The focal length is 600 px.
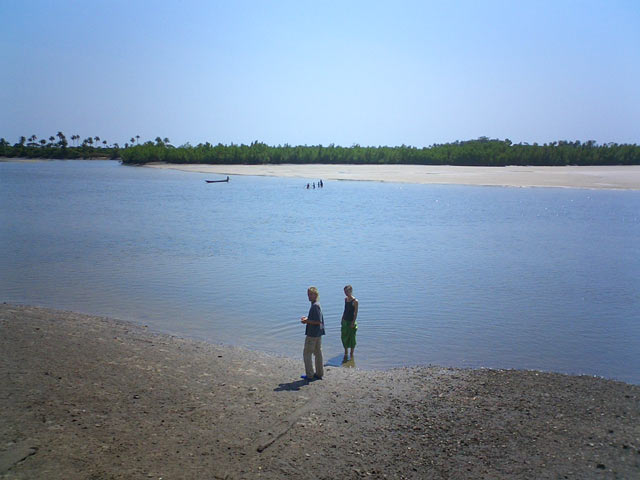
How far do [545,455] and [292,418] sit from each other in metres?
2.57

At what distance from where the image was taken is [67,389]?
22.9 ft

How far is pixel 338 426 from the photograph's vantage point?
633cm

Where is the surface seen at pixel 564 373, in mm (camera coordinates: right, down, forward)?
(3677, 2008, 9008)

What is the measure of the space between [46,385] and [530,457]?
17.8 feet

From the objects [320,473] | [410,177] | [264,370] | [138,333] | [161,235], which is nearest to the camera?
[320,473]

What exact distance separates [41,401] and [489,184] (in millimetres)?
56836

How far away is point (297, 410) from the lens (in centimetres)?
673

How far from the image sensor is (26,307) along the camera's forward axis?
1162 centimetres

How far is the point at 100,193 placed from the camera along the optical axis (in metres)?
49.2

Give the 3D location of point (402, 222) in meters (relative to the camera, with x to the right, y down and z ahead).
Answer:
(4.21, -0.89, 30.58)

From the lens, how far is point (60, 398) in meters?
6.69

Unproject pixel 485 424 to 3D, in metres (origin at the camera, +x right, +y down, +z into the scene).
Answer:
(1.78, 1.99, 6.45)

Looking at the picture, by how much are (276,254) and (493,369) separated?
12258 mm

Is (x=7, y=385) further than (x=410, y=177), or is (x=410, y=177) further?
(x=410, y=177)

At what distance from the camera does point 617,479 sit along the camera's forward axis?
539cm

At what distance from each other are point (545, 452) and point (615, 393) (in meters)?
2.36

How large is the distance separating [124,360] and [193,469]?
3324 millimetres

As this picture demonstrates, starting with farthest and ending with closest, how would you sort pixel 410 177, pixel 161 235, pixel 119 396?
pixel 410 177 → pixel 161 235 → pixel 119 396

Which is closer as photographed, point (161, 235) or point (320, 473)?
point (320, 473)

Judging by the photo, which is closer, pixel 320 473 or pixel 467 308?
pixel 320 473

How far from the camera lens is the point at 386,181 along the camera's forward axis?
6712 centimetres

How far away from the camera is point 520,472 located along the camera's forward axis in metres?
5.50
